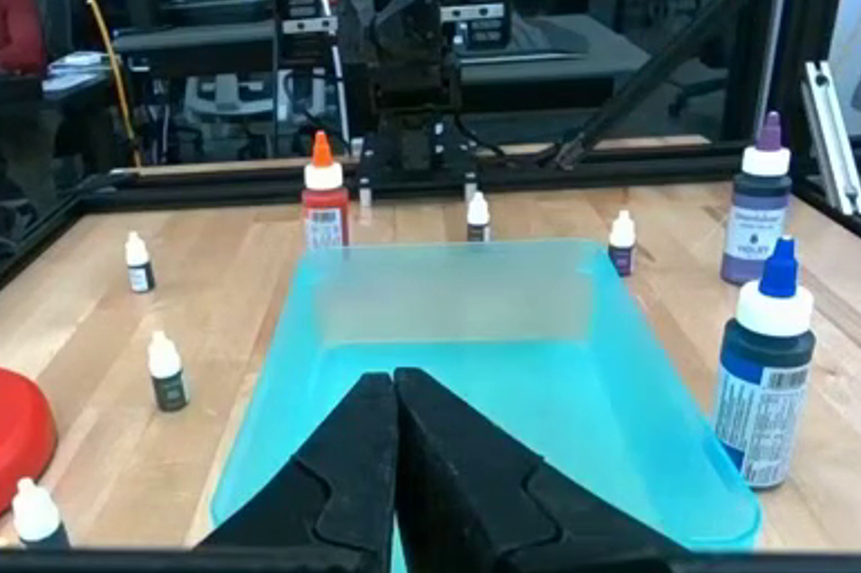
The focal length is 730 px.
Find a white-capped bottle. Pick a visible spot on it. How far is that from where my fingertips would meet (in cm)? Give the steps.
Where the fingertips would meet: at (398, 402), depth ≈ 11.0 cm
White-capped bottle: at (168, 372), depth ≈ 42.3 cm
Forward = object depth − fingertip depth = 42.3 − 11.0 = 31.3 cm
Right of the fingertips ≈ -10.5 cm
Down from the fingertips ≈ 3.7 cm
Total distance = √(forward² + right² + down²) = √(31.3² + (-10.5)² + 3.7²) = 33.2 cm
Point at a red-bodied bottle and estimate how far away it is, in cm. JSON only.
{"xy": [327, 198], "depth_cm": 53.5}
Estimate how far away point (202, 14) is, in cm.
114.7
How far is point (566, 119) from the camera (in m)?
1.043
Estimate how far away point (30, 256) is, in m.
0.671
